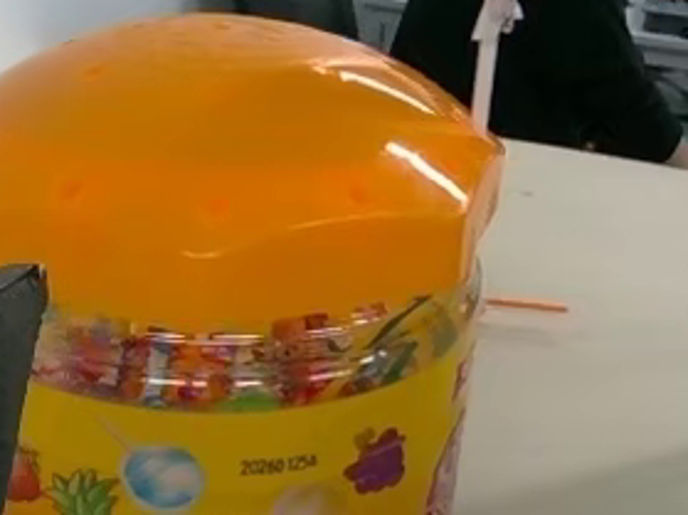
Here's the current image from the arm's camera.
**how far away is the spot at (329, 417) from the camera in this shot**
Approximately 20.2 centimetres.

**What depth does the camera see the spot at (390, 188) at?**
Approximately 20.0 centimetres.

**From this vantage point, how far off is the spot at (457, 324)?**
Approximately 22.0 centimetres.

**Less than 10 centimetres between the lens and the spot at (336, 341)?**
No.

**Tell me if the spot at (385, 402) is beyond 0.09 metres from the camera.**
Yes.

